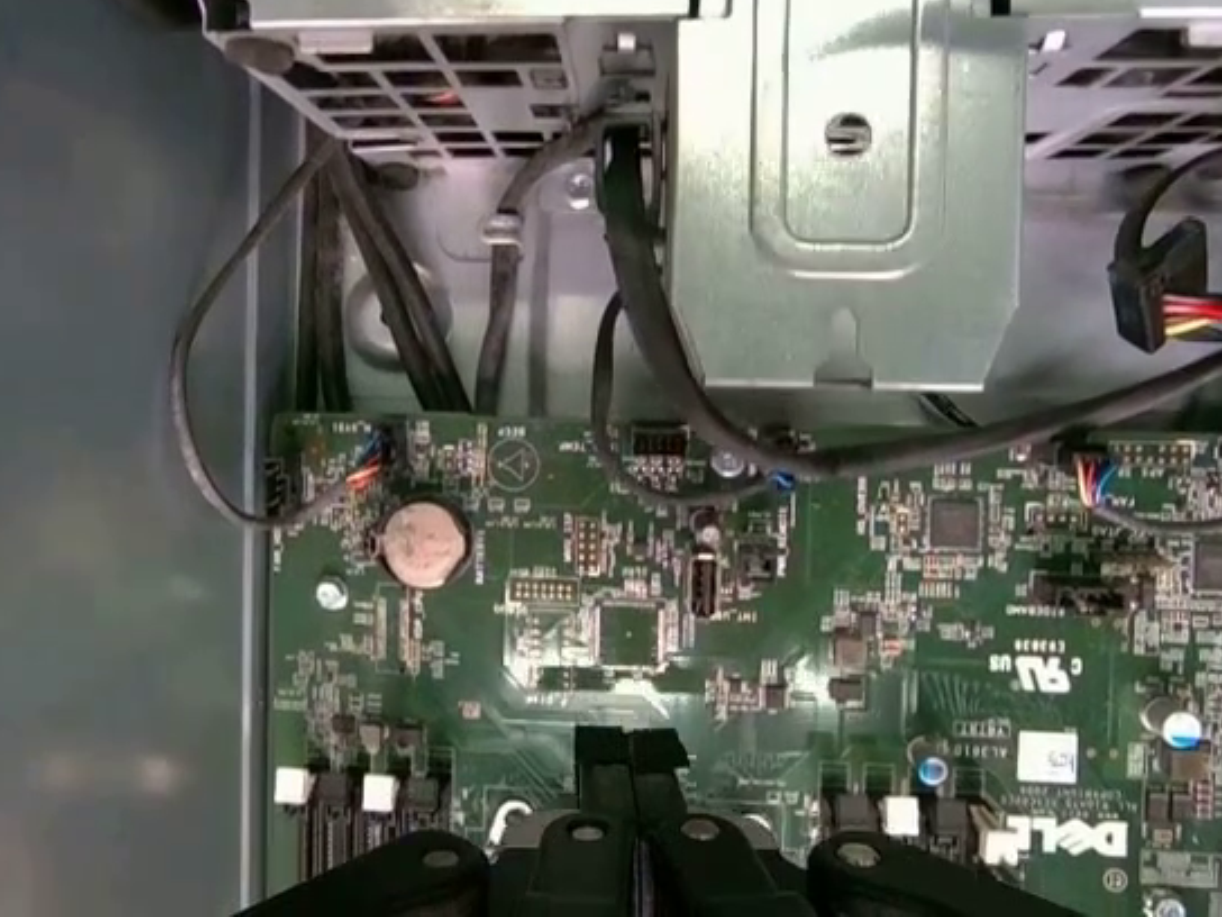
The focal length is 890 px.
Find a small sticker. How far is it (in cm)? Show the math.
Position in the image: (1045, 756)
Opposite edges: (1018, 758), (1077, 758)
Size in the image = 1077 - 1018 = 59 px
Real size ≈ 1.3 cm
Distance from the camera = focal length · real size / size in the image = 890 · 1.3 / 59 = 19.6 cm
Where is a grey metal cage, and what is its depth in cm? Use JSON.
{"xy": [843, 176], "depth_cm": 12.4}
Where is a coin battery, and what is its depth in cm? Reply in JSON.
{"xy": [423, 542], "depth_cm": 20.8}
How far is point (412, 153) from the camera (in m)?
0.21
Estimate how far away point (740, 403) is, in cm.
21.3
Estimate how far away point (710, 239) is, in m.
0.13
